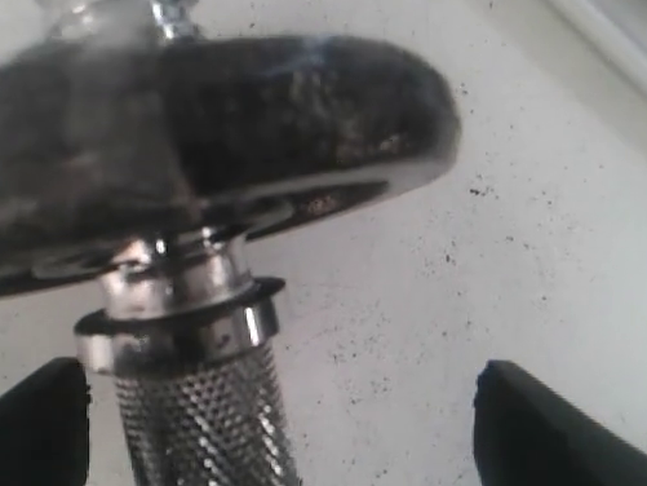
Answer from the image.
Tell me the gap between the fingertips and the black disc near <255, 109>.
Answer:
Close to 3.0 in.
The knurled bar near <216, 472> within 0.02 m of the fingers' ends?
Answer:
no
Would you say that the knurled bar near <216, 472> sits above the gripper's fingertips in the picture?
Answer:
No.
